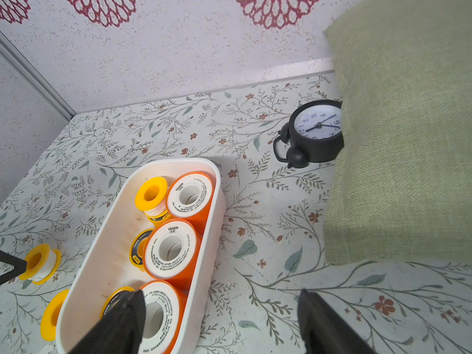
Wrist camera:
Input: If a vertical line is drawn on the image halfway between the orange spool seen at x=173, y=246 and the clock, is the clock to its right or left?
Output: right
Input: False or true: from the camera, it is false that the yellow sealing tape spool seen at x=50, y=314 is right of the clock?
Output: true
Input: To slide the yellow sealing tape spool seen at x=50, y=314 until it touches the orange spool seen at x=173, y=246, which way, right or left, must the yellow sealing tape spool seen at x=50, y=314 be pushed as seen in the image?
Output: right
